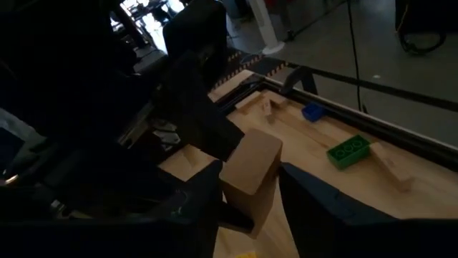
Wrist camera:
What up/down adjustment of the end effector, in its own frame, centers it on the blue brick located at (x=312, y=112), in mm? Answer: down 79mm
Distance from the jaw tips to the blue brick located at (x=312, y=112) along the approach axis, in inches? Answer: ~15in
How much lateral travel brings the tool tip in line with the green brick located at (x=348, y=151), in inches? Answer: right 7in
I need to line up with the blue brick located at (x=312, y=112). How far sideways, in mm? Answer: right 158mm
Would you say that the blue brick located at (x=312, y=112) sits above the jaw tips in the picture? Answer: yes
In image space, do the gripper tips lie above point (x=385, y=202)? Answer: yes
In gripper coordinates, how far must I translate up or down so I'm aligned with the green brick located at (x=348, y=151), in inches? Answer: down 4in
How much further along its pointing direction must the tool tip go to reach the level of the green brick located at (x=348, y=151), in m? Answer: ~0.24m
